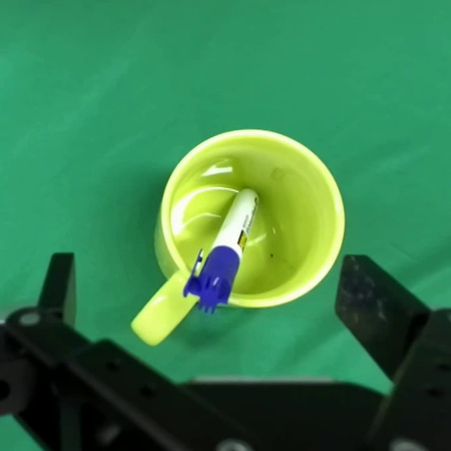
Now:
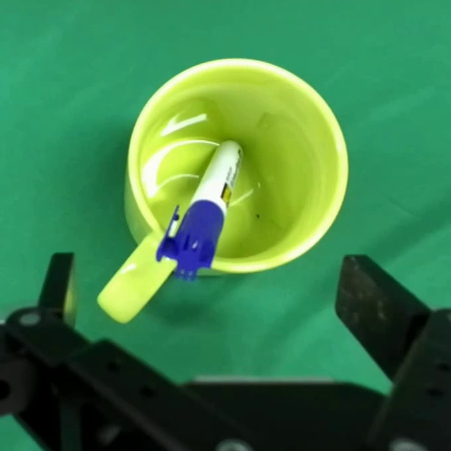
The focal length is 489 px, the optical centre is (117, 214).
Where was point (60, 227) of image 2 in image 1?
[98, 259]
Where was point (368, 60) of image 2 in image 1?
[374, 118]
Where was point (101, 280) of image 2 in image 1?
[133, 307]
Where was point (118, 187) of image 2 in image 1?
[149, 225]
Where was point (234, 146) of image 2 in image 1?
[251, 194]
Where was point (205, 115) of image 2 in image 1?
[228, 168]
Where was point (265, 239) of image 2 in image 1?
[277, 276]
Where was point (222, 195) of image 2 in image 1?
[239, 242]
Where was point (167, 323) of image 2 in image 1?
[189, 347]
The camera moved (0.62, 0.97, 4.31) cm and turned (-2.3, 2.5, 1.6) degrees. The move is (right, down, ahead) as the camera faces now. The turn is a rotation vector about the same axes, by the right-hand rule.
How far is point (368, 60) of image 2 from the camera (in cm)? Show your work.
In image 1: (374, 118)
Lens distortion: small
Corrected for the turn = (374, 118) rotated by (2.3, -2.5, -1.6) degrees = (347, 93)
Shift in y = 93 - 60 = 33 px
Pixels from centre = 93 - 214 = -121 px
Depth = (focal length · move down - pixels from centre · move ahead) / shift = (489 · 0.97 - (-121) · 4.31) / 33 = (474.33 - (-521.51)) / 33 = 995.84 / 33 = 30.2 cm
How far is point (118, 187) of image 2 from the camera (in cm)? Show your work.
In image 1: (149, 225)
Lens distortion: small
Corrected for the turn = (149, 225) rotated by (2.3, -2.5, -1.6) degrees = (128, 205)
Shift in y = 205 - 187 = 18 px
Pixels from centre = 205 - 214 = -9 px
Depth = (focal length · move down - pixels from centre · move ahead) / shift = (489 · 0.97 - (-9) · 4.31) / 18 = (474.33 - (-38.79)) / 18 = 513.12 / 18 = 28.5 cm
